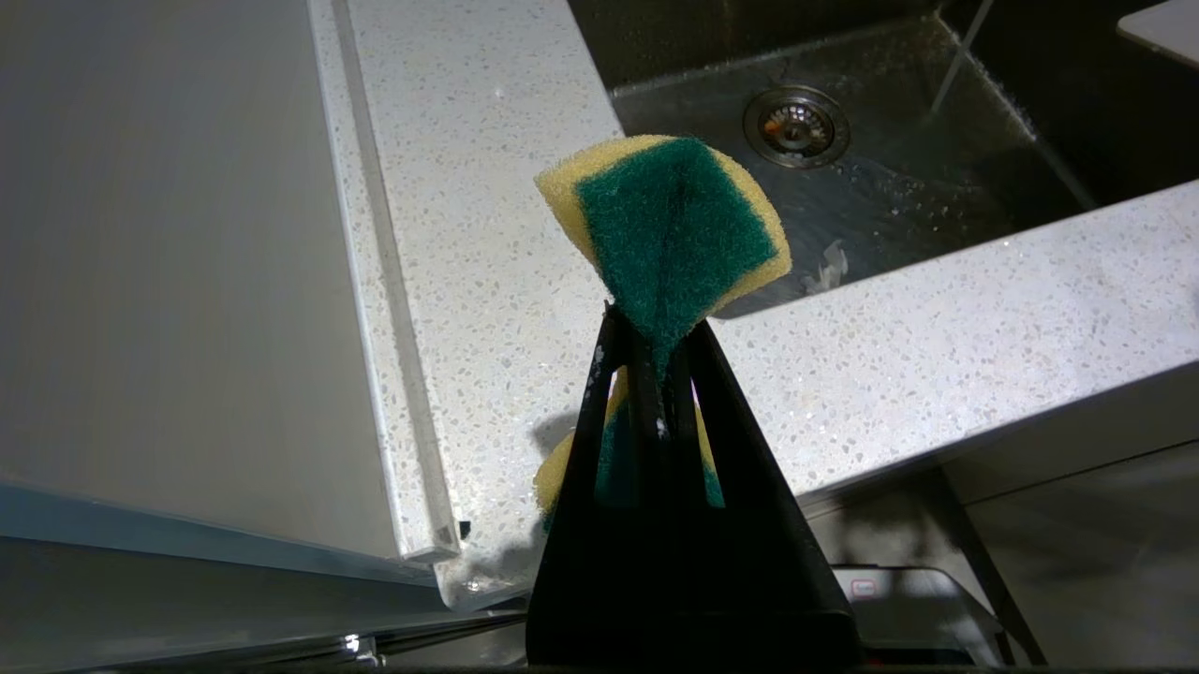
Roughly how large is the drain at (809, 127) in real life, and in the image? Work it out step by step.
Physical size: about 11.1 cm
Edges: (744, 127), (848, 127)
Size in the image = 848 - 744 = 104 px
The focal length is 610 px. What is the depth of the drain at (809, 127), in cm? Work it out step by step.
Distance = focal length * physical size / size in the image = 610 * 11.1 / 104 = 65.1 cm
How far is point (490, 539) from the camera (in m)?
0.257
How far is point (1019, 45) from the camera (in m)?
0.624
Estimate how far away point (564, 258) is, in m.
0.320
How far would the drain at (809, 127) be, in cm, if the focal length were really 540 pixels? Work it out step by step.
Distance = focal length * physical size / size in the image = 540 * 11.1 / 104 = 57.6 cm
